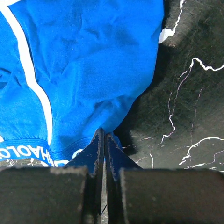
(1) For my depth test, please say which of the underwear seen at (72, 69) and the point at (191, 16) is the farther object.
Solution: The underwear seen at (72, 69)
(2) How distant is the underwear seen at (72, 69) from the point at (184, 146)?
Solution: 4.1 in
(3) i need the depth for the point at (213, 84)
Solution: 4.8 in
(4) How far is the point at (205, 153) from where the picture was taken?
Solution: 5.6 in
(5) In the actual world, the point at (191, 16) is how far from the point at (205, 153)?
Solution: 3.8 in
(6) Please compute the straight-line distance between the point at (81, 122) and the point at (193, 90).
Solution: 3.3 in
